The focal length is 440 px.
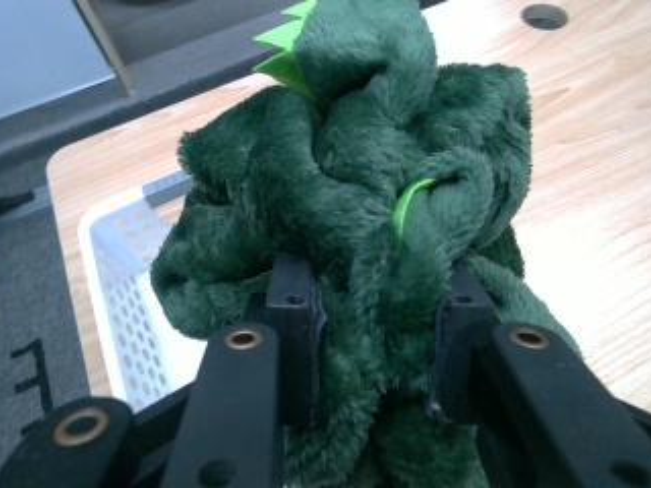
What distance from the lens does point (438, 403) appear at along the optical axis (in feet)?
0.26

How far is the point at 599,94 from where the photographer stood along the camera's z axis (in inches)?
16.75

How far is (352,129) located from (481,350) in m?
0.04

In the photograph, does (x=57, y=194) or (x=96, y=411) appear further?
(x=57, y=194)

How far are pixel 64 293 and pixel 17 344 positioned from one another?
144mm

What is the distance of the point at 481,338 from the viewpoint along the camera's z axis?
0.08 metres

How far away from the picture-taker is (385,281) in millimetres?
79

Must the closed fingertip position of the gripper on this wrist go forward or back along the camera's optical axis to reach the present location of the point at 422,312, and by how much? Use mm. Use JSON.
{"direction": "back", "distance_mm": 35}

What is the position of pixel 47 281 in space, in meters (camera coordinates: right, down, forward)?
(-0.677, 0.092, 1.052)

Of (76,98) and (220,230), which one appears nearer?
(220,230)

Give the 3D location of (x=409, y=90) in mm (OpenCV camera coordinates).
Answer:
(16, -28, 82)

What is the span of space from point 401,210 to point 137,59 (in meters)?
1.63

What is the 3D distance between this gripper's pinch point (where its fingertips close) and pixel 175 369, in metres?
0.24

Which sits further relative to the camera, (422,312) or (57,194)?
(57,194)

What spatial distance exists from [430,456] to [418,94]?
68 millimetres

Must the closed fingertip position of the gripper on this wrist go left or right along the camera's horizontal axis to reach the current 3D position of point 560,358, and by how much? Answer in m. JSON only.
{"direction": "right", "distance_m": 0.028}

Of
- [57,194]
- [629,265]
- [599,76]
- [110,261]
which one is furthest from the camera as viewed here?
[599,76]

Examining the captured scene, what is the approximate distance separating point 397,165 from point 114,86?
150.9 centimetres

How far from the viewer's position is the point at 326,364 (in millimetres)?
79

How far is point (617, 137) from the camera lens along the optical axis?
0.40 meters

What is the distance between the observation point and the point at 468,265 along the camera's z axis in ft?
0.31

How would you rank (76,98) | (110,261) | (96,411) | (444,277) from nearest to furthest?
(96,411) → (444,277) → (110,261) → (76,98)

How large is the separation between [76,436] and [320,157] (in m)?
0.06

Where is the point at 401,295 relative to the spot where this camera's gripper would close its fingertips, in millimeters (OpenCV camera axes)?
(7, 2, -36)

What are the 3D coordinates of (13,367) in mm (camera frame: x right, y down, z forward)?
(-690, 272, 949)

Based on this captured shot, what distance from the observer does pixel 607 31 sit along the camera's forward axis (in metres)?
0.47

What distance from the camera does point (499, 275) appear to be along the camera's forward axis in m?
0.10
